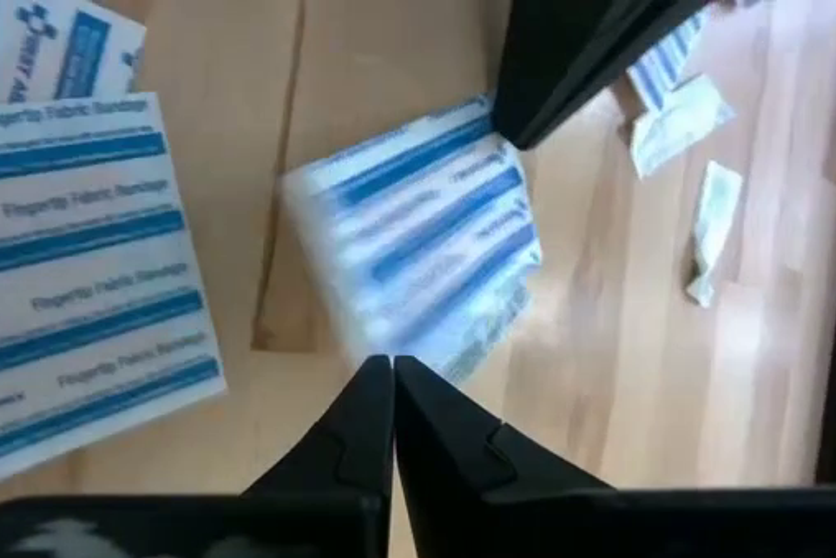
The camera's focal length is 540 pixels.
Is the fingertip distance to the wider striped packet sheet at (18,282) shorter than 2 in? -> No.
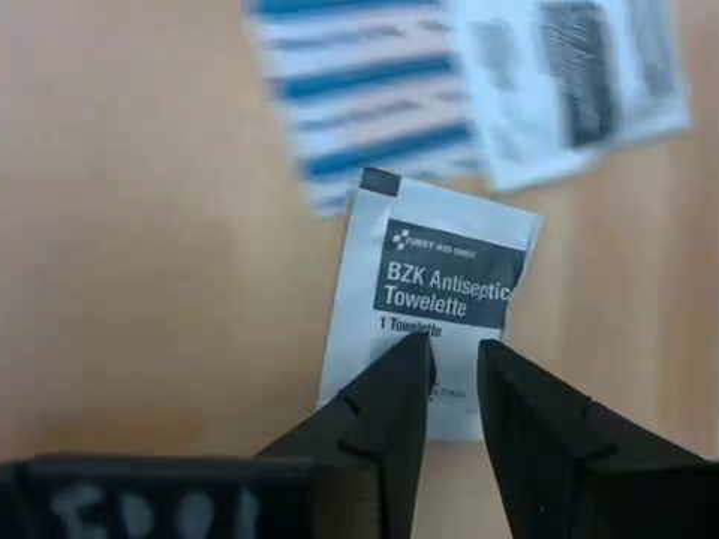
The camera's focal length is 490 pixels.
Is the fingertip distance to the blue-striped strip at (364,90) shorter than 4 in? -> Yes.
